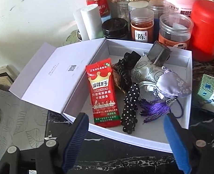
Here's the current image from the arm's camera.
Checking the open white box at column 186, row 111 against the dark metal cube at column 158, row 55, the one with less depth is the open white box.
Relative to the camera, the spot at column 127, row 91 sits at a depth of 32.5 cm.
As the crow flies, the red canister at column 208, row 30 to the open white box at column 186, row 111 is 22.0 cm.
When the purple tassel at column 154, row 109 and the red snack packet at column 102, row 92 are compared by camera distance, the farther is the red snack packet.
